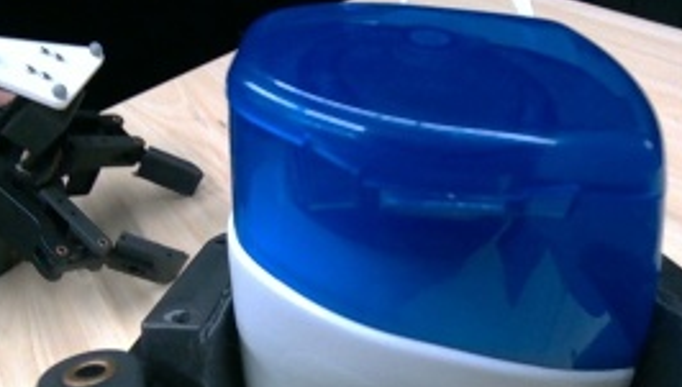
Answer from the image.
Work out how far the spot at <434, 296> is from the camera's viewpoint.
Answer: The spot at <434, 296> lies at roughly 0.060 meters from the camera.
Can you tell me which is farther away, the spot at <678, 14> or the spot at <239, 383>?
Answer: Of the spot at <678, 14> and the spot at <239, 383>, the more remote from the camera is the spot at <678, 14>.
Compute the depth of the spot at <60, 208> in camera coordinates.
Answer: In camera coordinates, the spot at <60, 208> has a depth of 0.304 meters.
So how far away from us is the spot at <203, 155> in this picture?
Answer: The depth at the spot at <203, 155> is 0.440 meters.
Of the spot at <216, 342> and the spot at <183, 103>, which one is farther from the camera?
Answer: Seen from the camera, of the spot at <183, 103> and the spot at <216, 342> the further one is the spot at <183, 103>.
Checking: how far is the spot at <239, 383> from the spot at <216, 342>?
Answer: In the real scene, the spot at <239, 383> and the spot at <216, 342> are separated by 0.012 meters, point to point.
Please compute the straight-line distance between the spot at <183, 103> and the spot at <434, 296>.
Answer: A straight line from the spot at <183, 103> to the spot at <434, 296> would be 0.482 meters long.
